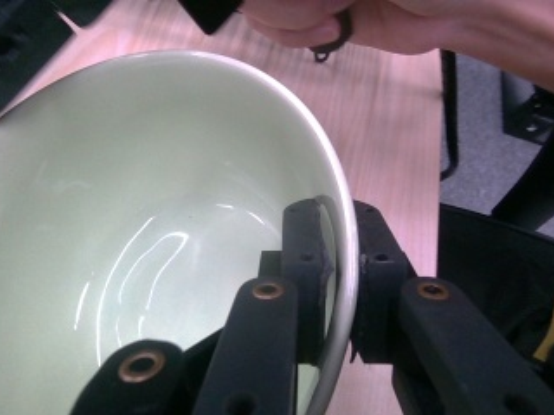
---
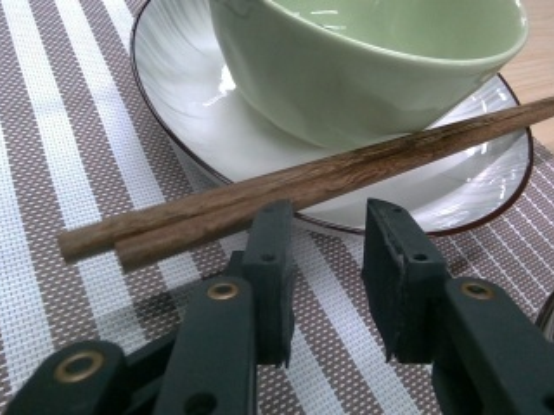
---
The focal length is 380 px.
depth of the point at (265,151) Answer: approx. 6.7 in
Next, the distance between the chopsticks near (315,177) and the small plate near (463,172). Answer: approx. 4.0 in
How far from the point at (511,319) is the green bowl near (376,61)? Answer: approx. 2.8 in
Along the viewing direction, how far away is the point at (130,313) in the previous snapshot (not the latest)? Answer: approx. 6.7 in
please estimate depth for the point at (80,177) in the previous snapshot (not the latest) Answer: approx. 6.1 in
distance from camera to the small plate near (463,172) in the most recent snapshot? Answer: approx. 6.8 in
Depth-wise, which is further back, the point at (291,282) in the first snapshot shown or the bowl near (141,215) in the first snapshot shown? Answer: the bowl near (141,215) in the first snapshot shown
